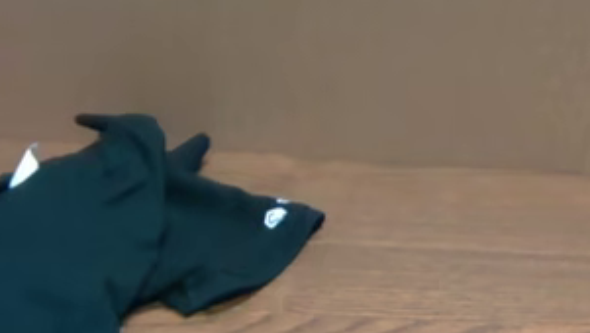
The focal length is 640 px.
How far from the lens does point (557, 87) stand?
565mm

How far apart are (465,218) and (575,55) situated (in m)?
0.184

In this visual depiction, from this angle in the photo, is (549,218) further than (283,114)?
No

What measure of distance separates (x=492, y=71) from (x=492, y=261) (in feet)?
0.645

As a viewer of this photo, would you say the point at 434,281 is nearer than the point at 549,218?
Yes

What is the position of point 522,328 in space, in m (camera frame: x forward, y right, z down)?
(0.378, 0.143, 0.102)

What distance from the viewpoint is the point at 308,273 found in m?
0.439

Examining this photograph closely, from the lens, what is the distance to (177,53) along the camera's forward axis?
0.594m

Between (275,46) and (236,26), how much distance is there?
36 mm

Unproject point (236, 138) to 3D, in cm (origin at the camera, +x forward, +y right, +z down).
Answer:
(62.4, -5.2, -2.5)

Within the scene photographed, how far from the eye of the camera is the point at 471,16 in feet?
1.795

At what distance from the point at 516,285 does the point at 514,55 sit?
0.230m

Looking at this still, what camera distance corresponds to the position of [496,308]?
15.70 inches

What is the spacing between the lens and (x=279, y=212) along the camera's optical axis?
0.488 m

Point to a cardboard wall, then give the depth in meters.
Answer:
(430, 22), 0.553 meters

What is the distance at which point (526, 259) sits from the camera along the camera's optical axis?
453 mm

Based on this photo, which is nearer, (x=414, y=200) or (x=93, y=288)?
(x=93, y=288)

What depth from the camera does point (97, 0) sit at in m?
0.581
